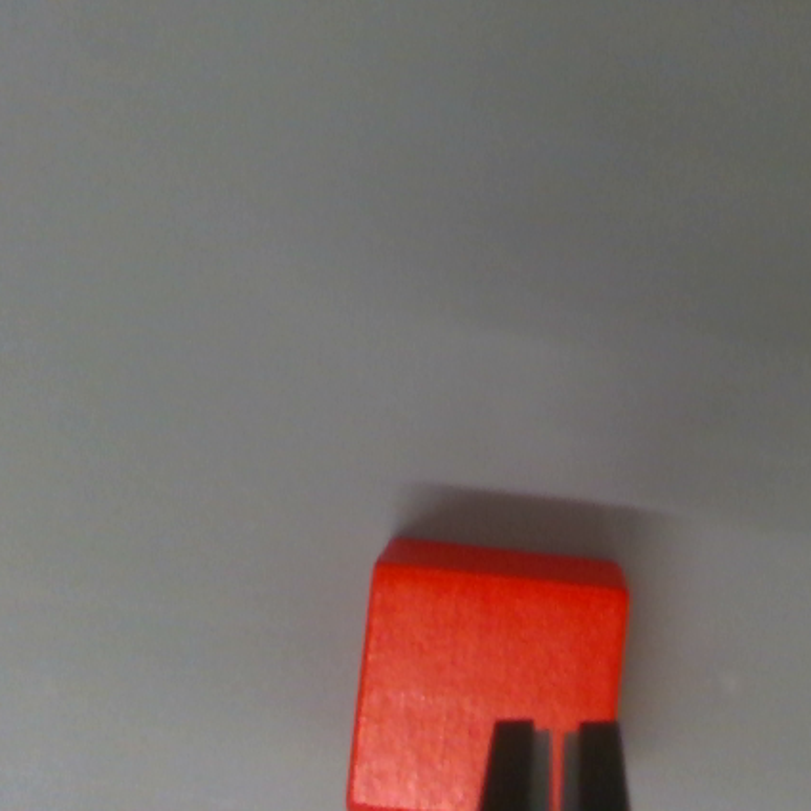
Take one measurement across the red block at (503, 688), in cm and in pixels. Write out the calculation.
Real span ~ 4.4 cm
Endpoints: (362, 673), (617, 701)
Span in pixels = sqrt((617 - 362)**2 + (701 - 673)**2) = 257 px
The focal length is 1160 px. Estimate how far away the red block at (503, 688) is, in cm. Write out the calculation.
Depth = focal length * real span / span in pixels = 1160 * 4.4 / 257 = 19.9 cm
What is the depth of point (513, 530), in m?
0.22
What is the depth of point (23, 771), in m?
0.22
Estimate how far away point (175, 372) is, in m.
0.21
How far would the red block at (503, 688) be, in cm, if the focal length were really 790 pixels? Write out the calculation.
Depth = focal length * real span / span in pixels = 790 * 4.4 / 257 = 13.5 cm
